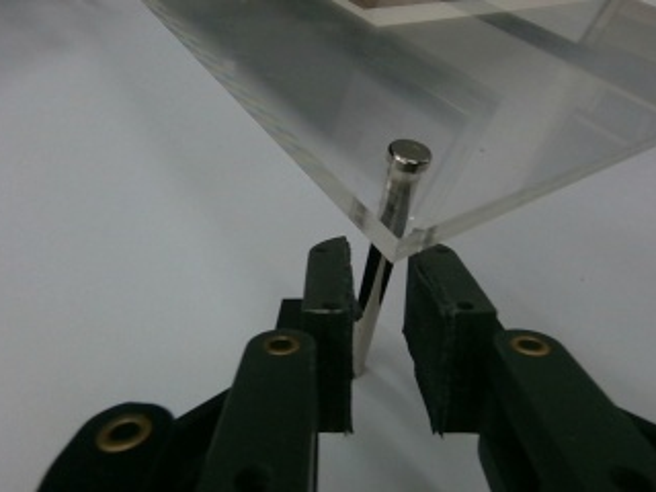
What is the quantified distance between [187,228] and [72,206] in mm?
49

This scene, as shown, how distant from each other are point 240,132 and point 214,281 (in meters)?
0.077

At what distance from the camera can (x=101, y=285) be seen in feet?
0.482

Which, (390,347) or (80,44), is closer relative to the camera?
(390,347)

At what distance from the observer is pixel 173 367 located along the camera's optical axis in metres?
0.127

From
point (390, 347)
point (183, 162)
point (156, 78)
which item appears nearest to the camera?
point (390, 347)

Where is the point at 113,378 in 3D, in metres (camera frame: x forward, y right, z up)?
(0.127, -0.061, -0.038)

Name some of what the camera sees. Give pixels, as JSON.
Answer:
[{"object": "metal leg", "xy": [400, 199]}]

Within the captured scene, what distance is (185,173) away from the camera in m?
0.177

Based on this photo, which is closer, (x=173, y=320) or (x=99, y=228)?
(x=173, y=320)

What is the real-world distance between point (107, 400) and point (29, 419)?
21 mm

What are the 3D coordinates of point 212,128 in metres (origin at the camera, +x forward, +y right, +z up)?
(0.195, -0.050, 0.051)

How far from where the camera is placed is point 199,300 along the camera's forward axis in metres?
0.141

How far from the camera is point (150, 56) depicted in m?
0.236

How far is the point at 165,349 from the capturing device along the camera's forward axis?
131 millimetres

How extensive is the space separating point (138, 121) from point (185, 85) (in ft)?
0.106

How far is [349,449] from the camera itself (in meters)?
0.111

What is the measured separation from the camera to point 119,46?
0.246 metres
